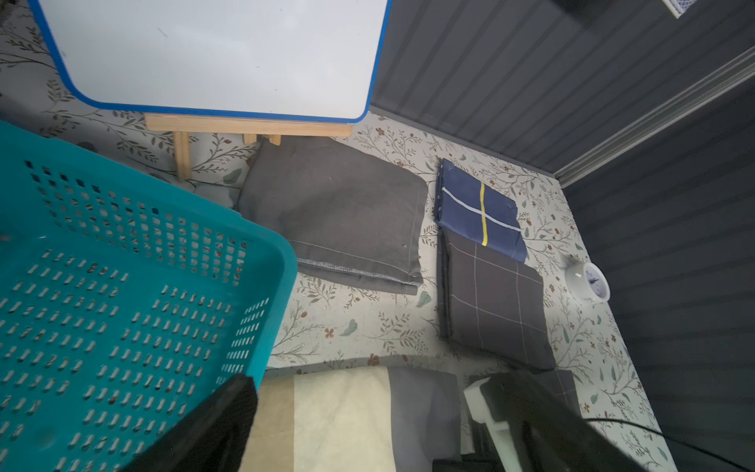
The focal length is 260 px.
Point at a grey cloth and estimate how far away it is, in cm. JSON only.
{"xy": [342, 202], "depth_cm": 36.3}
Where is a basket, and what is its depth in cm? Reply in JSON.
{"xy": [145, 286], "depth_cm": 26.9}
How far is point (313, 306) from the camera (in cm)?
33.6
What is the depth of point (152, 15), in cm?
22.2
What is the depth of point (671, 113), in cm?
62.4
